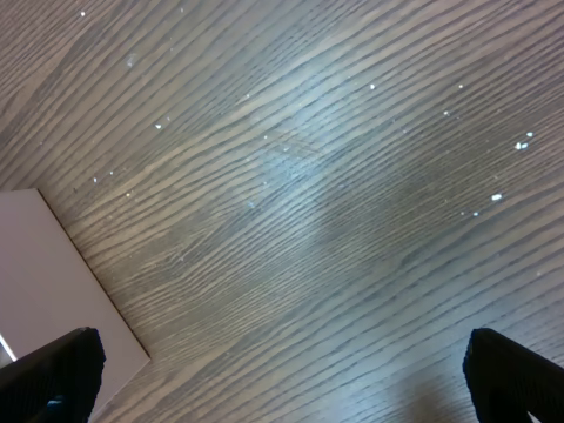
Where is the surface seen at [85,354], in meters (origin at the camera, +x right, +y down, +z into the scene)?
(-0.046, 0.033, 0.088)

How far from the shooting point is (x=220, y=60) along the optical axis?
0.949ft

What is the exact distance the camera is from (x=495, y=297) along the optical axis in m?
0.278

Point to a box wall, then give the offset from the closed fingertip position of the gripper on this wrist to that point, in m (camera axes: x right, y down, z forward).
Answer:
[12,270], offset (-0.194, 0.008, 0.177)

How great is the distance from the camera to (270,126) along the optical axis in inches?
11.41

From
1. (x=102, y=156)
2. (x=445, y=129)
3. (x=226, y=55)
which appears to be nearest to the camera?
(x=445, y=129)

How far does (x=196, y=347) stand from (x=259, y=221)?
0.127 m

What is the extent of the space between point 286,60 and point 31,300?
0.254 m

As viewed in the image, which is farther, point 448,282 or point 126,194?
point 126,194

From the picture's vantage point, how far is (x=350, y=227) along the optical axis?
29.0 centimetres

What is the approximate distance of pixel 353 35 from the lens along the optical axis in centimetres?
26.9

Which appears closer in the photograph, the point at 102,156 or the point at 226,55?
the point at 226,55

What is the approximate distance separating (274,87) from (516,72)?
6.50 inches

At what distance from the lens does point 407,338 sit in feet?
0.968

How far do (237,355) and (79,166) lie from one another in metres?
0.213

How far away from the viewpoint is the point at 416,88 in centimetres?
26.6

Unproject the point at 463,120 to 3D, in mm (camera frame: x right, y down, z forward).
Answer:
(126, -63, 263)

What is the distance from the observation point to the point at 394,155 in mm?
276
